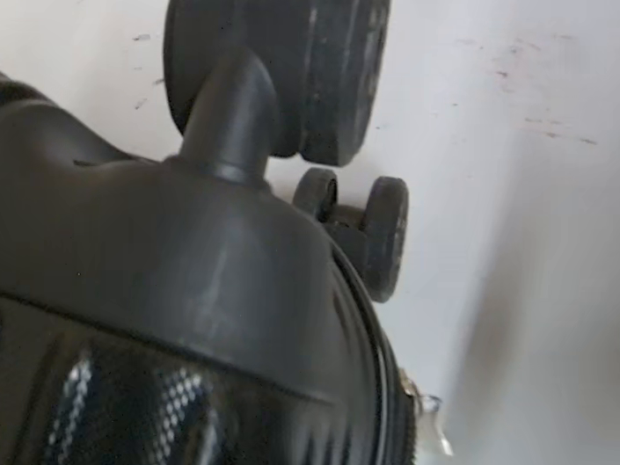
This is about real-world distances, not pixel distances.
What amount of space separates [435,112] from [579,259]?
0.277 feet

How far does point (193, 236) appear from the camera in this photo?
9.2 centimetres

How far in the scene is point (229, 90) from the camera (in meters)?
0.111

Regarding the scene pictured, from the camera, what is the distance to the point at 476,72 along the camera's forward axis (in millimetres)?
330

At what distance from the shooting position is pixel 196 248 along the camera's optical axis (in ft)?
0.301

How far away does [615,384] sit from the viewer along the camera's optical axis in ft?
0.943

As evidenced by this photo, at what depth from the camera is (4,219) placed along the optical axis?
0.098m

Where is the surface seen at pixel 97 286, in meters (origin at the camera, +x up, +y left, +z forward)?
(-0.009, 0.033, 0.090)

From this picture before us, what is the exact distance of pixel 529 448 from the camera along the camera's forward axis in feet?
0.934

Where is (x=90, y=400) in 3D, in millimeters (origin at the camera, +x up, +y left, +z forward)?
(-24, 32, 85)

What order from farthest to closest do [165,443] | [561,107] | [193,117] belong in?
[561,107] > [193,117] > [165,443]

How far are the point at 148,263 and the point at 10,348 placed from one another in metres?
0.027

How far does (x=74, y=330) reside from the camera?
0.088m

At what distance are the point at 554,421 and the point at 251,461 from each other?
0.221 metres

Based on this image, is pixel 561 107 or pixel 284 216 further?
pixel 561 107

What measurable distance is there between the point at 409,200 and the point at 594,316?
8.0 centimetres

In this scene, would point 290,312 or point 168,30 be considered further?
point 168,30

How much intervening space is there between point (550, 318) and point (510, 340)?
0.056 ft

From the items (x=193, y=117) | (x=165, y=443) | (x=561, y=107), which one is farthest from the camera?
(x=561, y=107)

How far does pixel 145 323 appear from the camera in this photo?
0.286 ft

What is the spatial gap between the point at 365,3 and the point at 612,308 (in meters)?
0.212

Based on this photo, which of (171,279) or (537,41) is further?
(537,41)

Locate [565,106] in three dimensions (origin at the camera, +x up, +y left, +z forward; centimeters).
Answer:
(5.5, -10.7, 31.9)
